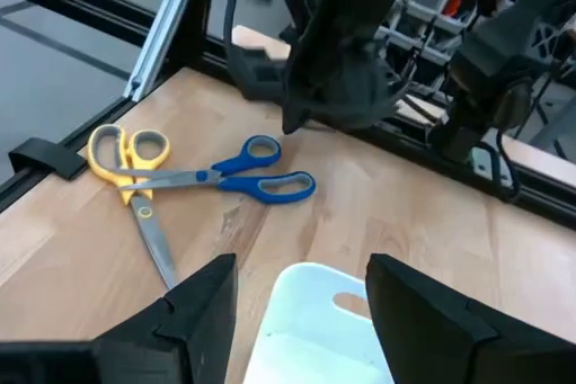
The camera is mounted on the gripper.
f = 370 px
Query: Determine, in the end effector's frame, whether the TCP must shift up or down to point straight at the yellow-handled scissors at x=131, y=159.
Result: down
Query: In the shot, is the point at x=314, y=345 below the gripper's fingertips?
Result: yes
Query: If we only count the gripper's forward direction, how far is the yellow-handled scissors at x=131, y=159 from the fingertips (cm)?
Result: ~23.4 cm
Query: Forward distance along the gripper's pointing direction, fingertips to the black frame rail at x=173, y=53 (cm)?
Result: ~39.7 cm
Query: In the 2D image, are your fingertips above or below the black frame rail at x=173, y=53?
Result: below
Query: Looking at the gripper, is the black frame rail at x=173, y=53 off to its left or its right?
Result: left
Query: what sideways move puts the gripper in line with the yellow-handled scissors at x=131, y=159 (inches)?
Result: left: 5.3 in
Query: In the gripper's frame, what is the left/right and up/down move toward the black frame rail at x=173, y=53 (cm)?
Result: left: 12.8 cm, then up: 7.4 cm
